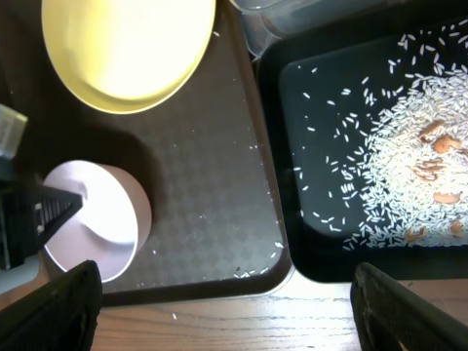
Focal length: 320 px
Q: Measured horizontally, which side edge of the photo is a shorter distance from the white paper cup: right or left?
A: left
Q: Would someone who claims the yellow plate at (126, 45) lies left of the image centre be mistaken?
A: no
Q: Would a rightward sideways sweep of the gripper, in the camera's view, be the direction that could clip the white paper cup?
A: no
